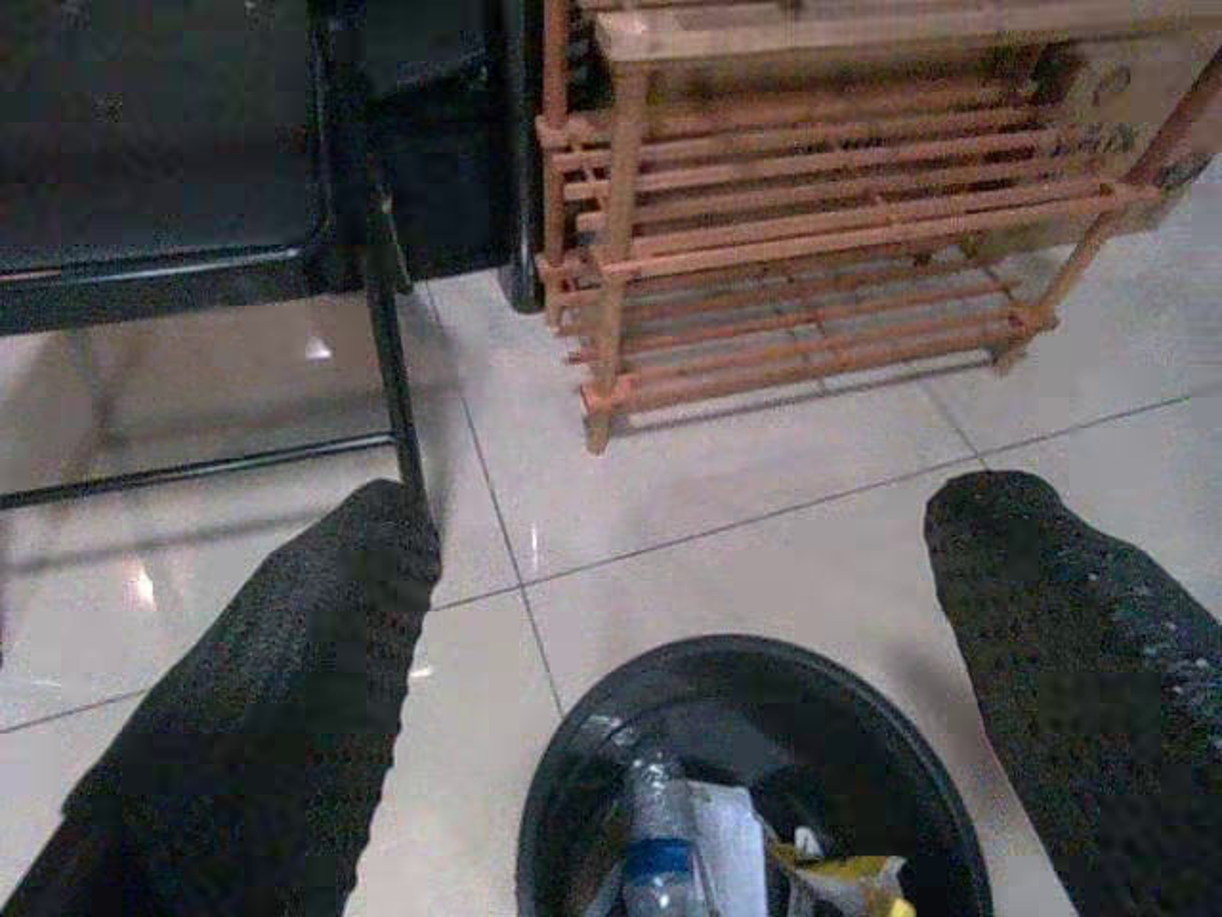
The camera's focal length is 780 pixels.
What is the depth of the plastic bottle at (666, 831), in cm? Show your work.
Physical span ≈ 4.6 cm
Endpoints: (631, 831), (694, 831)
Apparent span = 694 - 631 = 63 px
Distance = focal length * physical span / apparent span = 780 * 4.6 / 63 = 57.0 cm
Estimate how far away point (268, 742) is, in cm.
6.3
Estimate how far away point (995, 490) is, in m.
0.089
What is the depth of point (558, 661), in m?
0.733
